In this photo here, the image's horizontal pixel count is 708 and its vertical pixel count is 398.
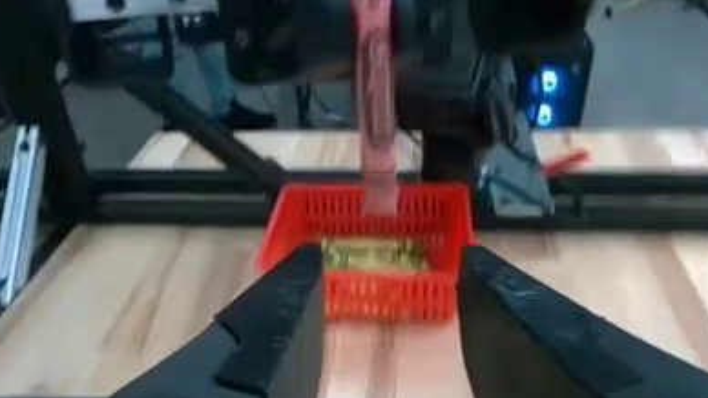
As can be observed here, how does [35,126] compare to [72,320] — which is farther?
[35,126]

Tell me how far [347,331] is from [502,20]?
280mm

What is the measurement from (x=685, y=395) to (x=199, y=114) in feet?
1.562

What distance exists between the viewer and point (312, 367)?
8.6cm

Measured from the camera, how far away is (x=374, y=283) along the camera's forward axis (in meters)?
0.420

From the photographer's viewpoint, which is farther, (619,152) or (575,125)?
(575,125)

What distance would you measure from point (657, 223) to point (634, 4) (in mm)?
3620

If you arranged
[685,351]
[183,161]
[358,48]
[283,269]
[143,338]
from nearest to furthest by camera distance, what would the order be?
[283,269]
[358,48]
[685,351]
[143,338]
[183,161]

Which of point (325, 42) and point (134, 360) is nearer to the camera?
point (325, 42)

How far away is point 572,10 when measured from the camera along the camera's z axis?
21.5 centimetres

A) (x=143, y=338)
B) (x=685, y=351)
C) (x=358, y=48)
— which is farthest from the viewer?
(x=143, y=338)

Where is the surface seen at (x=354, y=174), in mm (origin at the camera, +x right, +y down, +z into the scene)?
(0, -25, 601)

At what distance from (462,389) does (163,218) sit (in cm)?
32.7

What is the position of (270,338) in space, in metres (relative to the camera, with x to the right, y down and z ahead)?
(-0.010, 0.016, 0.070)

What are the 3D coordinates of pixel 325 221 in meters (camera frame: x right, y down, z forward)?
(-0.025, 0.019, 0.513)

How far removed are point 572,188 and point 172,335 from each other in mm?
364

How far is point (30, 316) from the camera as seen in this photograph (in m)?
0.474

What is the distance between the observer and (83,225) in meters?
0.578

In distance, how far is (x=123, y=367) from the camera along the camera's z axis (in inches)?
16.70

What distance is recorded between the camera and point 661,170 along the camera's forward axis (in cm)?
55.5

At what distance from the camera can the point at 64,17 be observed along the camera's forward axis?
18.6 cm

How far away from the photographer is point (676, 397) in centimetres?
6.0

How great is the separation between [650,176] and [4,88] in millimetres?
576
